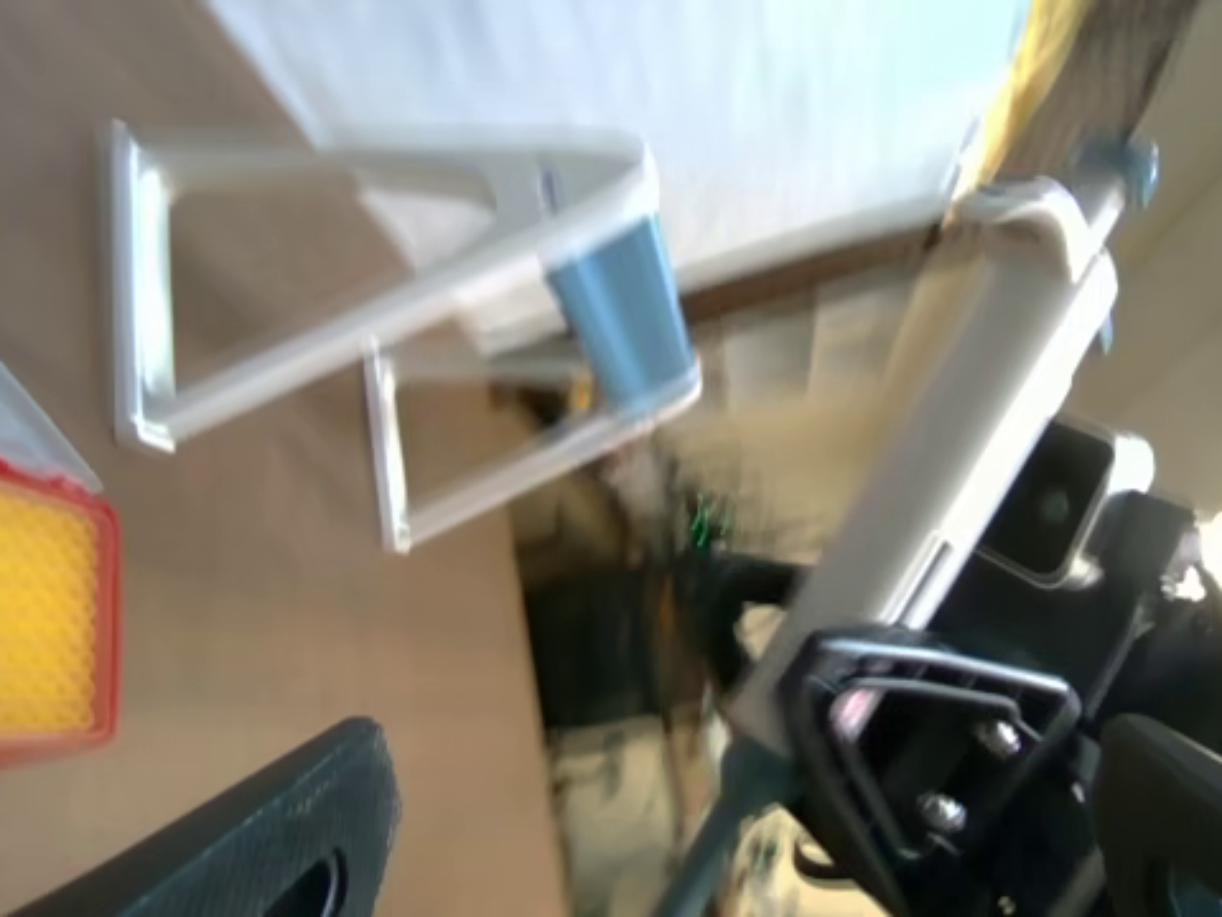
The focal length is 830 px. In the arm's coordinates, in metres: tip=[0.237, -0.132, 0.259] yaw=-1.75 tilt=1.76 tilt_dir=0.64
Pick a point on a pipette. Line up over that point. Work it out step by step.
Pipette: pixel (983, 419)
Spot straight below the gripper: left of the image
Gap right in the image ~ -0.065 m, after correcting for the viewing angle (in raw pixels, the point is right of the landing spot)
Gap up in the image ~ 0.084 m
Image right, in the arm's axes = (cos(yaw), sin(yaw)) = (cos(-1.75), sin(-1.75)) = (-0.178, -0.984)
Image up, in the arm's axes = (-sin(yaw), cos(yaw)) = (0.984, -0.178)
Move = gap right * image right + gap up * image up = -0.065 * (-0.178, -0.984) + 0.084 * (0.984, -0.178) = (0.094, 0.049) m
Goal = tip + move = (0.237, -0.132) + (0.094, 0.049) = (0.331, -0.083) m
Distance to move = sqrt(0.094**2 + 0.049**2) = 0.106 m
Lined up before the move (within 0.02 m)? 0.106 >= 0.02, so no
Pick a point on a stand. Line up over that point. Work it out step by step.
Stand: pixel (395, 319)
Spot straight below the gripper: left of the image
Gap right in the image ~ -0.245 m, after correcting for the viewing angle (in raw pixels, the point is right of the landing spot)
Gap up in the image ~ 0.243 m
Image right, in the arm's axes = (cos(yaw), sin(yaw)) = (cos(-1.75), sin(-1.75)) = (-0.178, -0.984)
Image up, in the arm's axes = (-sin(yaw), cos(yaw)) = (0.984, -0.178)
Move = gap right * image right + gap up * image up = -0.245 * (-0.178, -0.984) + 0.243 * (0.984, -0.178) = (0.283, 0.198) m
Goal = tip + move = (0.237, -0.132) + (0.283, 0.198) = (0.520, 0.066) m
Distance to move = sqrt(0.283**2 + 0.198**2) = 0.345 m
Lined up before the move (within 0.02 m)? 0.345 >= 0.02, so no
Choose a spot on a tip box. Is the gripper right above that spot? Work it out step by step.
Tip box: pixel (8, 599)
Spot straight below the gripper: left of the image
Gap right in the image ~ -0.097 m, after correcting for the viewing angle (in raw pixels, the point is right of the landing spot)
Gap up in the image ~ 0.130 m
Image right, in the arm's axes = (cos(yaw), sin(yaw)) = (cos(-1.75), sin(-1.75)) = (-0.178, -0.984)
Image up, in the arm's axes = (-sin(yaw), cos(yaw)) = (0.984, -0.178)
Move = gap right * image right + gap up * image up = -0.097 * (-0.178, -0.984) + 0.130 * (0.984, -0.178) = (0.145, 0.072) m
Goal = tip + move = (0.237, -0.132) + (0.145, 0.072) = (0.382, -0.060) m
Distance to move = sqrt(0.145**2 + 0.072**2) = 0.162 m
Lined up (within 0.02 m)? 0.162 >= 0.02, so no
